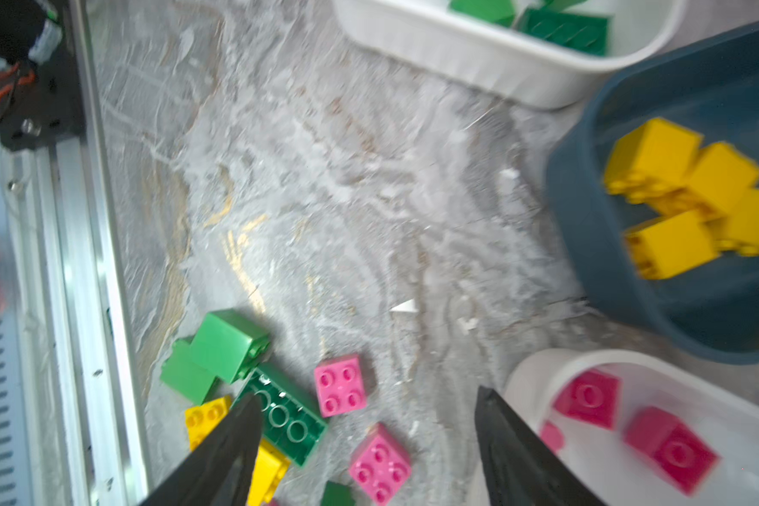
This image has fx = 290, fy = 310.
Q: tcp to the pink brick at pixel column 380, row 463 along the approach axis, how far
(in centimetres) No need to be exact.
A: 5
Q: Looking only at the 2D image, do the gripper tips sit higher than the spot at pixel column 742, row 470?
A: yes
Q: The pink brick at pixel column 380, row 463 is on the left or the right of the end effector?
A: right
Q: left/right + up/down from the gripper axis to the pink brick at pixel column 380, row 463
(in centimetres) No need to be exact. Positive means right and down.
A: [1, 12]
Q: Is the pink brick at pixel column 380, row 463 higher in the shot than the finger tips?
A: no
